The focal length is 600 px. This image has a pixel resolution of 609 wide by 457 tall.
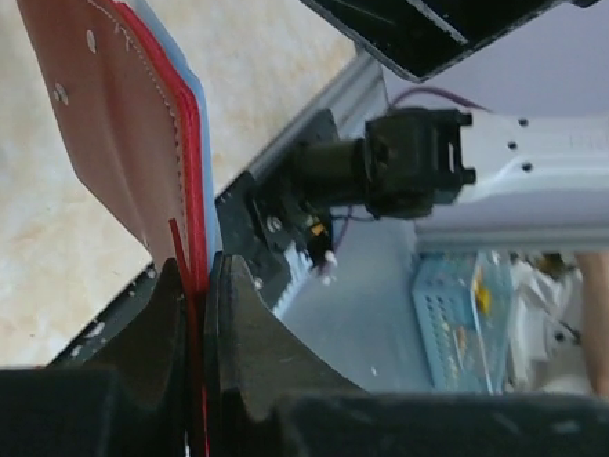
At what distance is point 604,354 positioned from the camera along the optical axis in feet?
4.446

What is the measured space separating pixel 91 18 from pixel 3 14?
0.594 feet

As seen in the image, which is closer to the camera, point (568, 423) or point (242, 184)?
point (568, 423)

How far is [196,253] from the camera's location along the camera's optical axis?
11.4cm

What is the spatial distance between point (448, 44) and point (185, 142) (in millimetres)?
105

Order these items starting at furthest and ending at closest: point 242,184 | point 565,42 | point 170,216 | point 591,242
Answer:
point 591,242 > point 565,42 > point 242,184 > point 170,216

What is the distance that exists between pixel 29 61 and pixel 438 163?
310 millimetres

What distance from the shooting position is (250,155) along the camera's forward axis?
1.649ft

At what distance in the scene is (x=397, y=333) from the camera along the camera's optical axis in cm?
80.5

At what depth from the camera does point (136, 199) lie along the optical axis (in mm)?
160

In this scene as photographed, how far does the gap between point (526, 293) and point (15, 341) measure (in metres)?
1.364

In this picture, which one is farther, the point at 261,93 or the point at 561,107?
the point at 561,107

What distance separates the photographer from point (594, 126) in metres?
0.479

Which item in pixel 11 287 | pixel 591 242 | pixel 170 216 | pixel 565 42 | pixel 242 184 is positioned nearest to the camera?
pixel 170 216

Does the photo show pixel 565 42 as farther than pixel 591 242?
No

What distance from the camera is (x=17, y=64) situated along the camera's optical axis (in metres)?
0.286

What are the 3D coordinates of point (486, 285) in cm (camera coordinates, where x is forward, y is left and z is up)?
(97.5, -27.3, -8.5)

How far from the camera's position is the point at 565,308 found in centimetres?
146.3

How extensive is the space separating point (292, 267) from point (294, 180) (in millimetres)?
78

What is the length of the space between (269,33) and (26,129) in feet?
0.994

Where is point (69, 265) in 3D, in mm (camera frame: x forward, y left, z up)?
(317, 130, -21)

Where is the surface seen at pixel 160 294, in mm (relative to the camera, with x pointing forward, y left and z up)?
(114, 28, -13)

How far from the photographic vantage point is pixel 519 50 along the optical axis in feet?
2.428
